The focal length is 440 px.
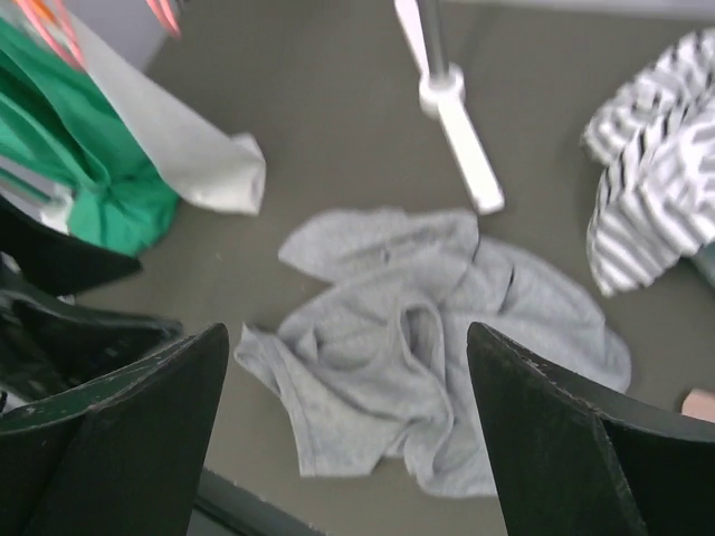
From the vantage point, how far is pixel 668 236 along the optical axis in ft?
1.180

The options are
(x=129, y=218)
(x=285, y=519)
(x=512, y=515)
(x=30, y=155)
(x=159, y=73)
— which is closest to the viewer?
(x=512, y=515)

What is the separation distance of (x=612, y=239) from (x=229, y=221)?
450mm

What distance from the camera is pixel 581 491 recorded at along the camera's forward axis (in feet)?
0.248

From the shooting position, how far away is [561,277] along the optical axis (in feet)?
1.434

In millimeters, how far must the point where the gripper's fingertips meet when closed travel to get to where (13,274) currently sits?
187

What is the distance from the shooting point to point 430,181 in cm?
53.4

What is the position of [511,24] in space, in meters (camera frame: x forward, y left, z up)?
(0.589, -0.209, 0.337)

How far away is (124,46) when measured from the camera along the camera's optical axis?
0.757m

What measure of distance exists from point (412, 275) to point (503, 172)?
0.180m

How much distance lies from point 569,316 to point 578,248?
3.52 inches

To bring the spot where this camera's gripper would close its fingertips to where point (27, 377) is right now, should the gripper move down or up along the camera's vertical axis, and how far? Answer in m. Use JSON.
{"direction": "down", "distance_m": 0.038}

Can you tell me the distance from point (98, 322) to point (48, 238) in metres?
0.102

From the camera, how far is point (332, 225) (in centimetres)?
50.1

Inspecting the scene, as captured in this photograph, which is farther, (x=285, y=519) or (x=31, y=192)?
(x=31, y=192)

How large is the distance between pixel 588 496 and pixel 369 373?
37.9cm

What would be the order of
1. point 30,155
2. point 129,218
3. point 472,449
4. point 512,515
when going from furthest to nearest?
1. point 129,218
2. point 30,155
3. point 472,449
4. point 512,515

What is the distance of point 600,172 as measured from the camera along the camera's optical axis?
486 mm

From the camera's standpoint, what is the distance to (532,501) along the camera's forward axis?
0.096 meters

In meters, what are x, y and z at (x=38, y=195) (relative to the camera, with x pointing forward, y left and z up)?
(0.598, 0.441, 0.105)

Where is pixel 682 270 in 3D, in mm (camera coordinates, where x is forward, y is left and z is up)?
(431, -323, 1)

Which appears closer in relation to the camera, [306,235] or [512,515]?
[512,515]

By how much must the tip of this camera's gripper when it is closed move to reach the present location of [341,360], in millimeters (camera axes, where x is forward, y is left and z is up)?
(316, 13, -74)

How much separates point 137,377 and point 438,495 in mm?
393

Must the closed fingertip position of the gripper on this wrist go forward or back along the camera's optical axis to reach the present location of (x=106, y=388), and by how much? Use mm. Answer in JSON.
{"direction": "back", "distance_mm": 60}

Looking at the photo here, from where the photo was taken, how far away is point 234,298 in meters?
0.542

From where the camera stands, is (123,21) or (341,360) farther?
(123,21)
